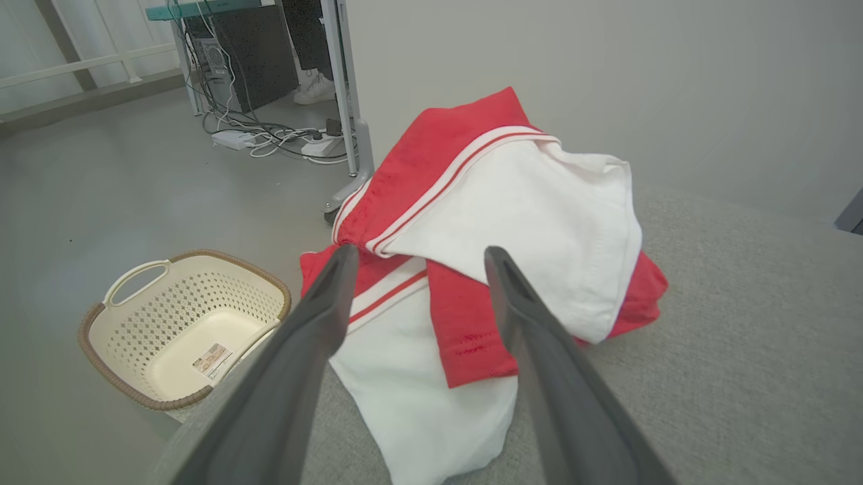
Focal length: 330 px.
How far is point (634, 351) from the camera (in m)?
0.19
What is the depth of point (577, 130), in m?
0.64
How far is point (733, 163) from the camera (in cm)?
52.9
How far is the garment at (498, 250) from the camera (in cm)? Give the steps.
Actual size ≈ 20.2 cm
Edge pixels: (343, 384), (609, 155)
Apparent size = √((609 − 343)² + (384 − 155)²) = 351 px
Depth = focal length × actual size ÷ apparent size = 330 × 20.2 ÷ 351 = 19.0 cm
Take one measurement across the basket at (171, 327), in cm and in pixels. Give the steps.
Actual size ≈ 28.3 cm
Edge pixels: (113, 385), (241, 260)
Apparent size = √((241 − 113)² + (385 − 260)²) = 179 px
